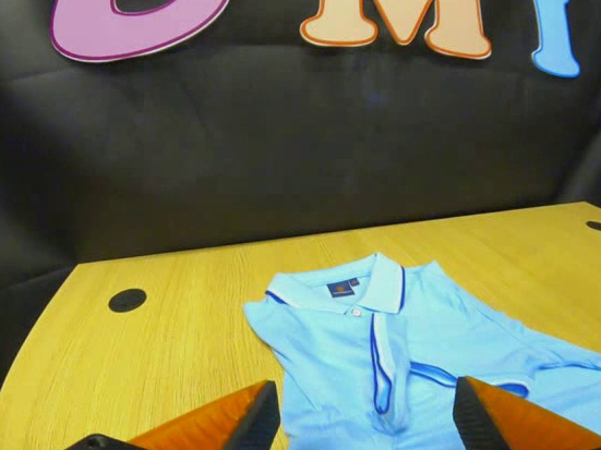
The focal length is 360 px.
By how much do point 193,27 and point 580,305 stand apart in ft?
2.060

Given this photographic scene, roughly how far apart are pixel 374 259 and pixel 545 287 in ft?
0.714

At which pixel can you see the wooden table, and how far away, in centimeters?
[164,356], 29.6 centimeters

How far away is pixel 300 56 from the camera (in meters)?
0.440

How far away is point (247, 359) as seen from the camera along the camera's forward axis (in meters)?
0.289

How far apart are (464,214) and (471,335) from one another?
14.57 inches

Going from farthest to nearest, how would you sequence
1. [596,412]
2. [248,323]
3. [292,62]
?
1. [292,62]
2. [248,323]
3. [596,412]

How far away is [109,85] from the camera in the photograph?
0.406 metres

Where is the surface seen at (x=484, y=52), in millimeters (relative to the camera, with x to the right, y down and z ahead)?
(289, -341, 462)

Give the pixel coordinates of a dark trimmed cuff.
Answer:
(515,389)

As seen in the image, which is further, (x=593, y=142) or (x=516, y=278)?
(x=593, y=142)

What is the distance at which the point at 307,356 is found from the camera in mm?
268

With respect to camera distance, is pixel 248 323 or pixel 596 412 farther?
pixel 248 323

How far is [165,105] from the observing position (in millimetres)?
437

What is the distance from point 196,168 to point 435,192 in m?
0.382

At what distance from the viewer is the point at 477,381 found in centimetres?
12.0

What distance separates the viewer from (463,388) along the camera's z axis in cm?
12.4

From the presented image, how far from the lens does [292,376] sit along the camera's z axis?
25.5 centimetres

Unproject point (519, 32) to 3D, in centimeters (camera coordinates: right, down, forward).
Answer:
(36.6, -41.3, 44.7)
